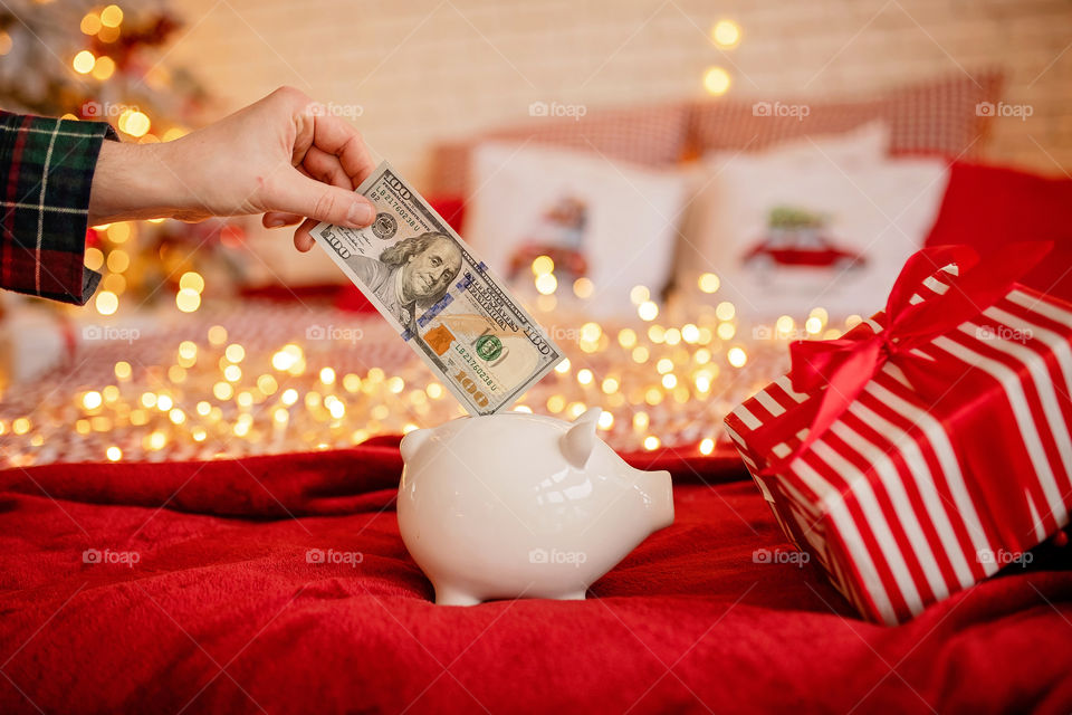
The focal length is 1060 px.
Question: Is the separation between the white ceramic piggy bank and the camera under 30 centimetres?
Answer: no

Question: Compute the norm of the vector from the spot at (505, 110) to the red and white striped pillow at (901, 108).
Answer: 71 centimetres

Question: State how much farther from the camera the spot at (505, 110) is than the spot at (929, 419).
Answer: 136 centimetres

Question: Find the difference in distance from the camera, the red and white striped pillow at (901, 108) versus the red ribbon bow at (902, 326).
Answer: 91 centimetres

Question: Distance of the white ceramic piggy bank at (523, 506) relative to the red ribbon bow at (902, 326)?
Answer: 25 centimetres

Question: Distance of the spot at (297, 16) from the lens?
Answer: 208 centimetres

